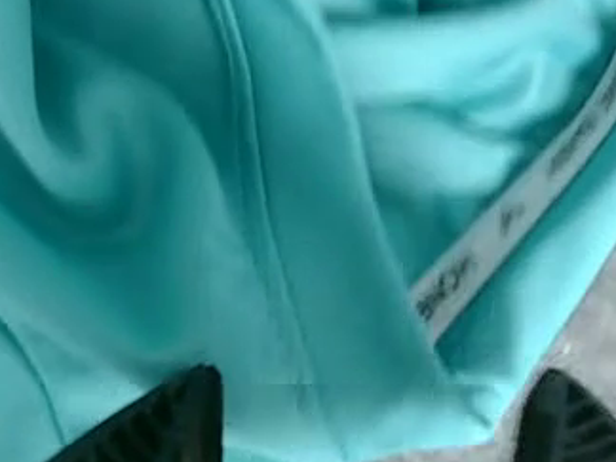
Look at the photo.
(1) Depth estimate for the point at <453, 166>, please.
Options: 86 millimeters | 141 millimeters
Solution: 141 millimeters
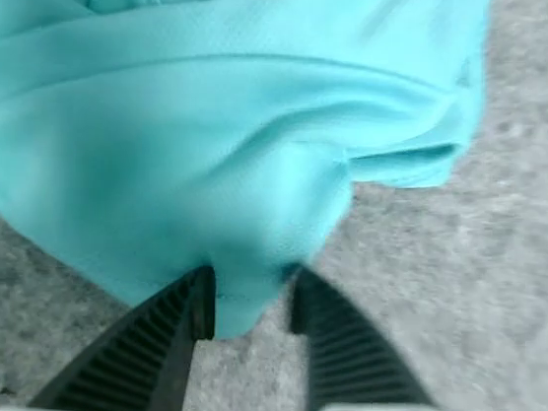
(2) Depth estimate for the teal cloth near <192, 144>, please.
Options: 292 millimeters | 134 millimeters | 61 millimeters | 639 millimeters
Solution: 134 millimeters
